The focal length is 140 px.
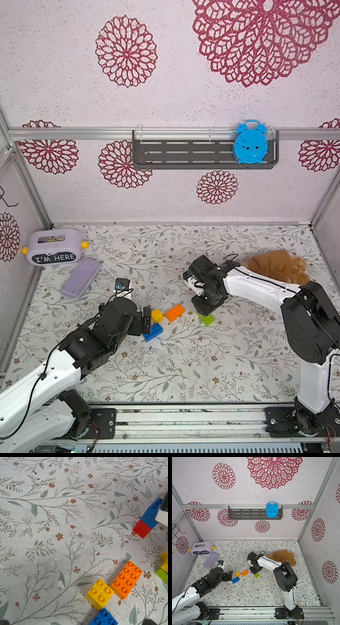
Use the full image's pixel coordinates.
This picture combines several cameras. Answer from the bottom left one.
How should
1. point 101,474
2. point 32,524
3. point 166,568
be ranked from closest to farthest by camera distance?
point 166,568 → point 32,524 → point 101,474

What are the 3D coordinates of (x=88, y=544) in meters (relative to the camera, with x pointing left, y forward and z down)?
(-0.008, 0.299, 0.008)

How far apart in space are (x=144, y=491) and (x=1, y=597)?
0.41 m

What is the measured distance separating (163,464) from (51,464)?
0.36m

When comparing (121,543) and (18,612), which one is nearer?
(18,612)

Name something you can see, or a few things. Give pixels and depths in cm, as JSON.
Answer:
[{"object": "orange brick", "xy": [126, 579], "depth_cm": 25.4}, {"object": "small yellow brick", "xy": [99, 593], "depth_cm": 21.7}, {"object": "red-and-blue handle", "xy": [148, 521], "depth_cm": 29.3}]

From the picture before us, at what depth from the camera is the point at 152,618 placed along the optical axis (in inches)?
9.63

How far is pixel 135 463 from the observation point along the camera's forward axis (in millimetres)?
460

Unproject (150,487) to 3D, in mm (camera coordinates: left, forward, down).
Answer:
(-189, 413, -143)

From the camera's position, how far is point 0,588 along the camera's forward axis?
23.7 centimetres

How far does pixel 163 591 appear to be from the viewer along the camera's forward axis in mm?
270

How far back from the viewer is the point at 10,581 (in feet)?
0.80

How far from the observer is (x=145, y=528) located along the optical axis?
30.5 cm

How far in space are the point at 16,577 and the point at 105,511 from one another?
0.24 metres

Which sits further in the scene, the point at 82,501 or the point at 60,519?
the point at 82,501

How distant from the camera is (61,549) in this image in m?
0.29

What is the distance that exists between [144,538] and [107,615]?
0.18 meters

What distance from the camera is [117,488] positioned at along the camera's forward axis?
0.39 metres
